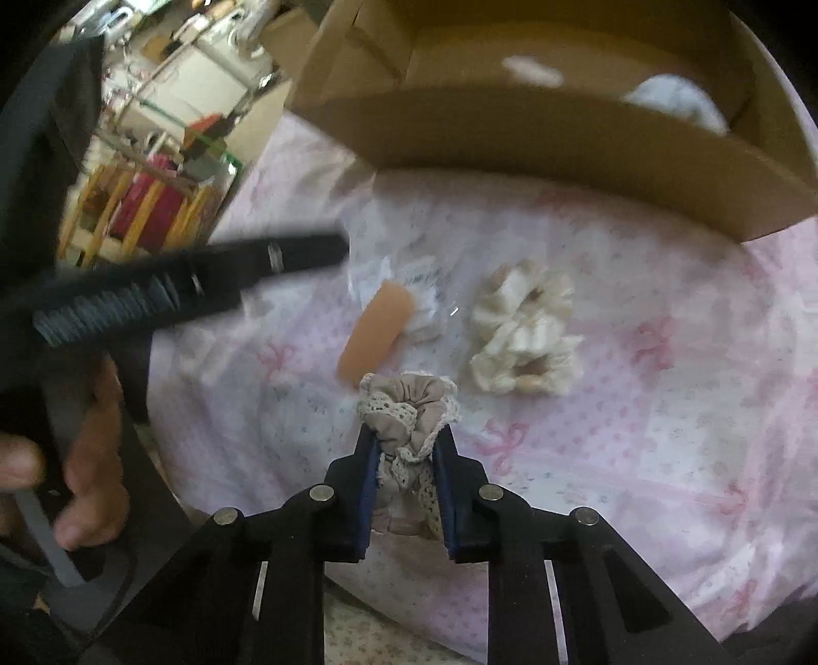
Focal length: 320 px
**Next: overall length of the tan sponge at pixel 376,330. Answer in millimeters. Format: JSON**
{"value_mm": 58}

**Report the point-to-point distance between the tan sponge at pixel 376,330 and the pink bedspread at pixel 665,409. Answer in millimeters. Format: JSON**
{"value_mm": 142}

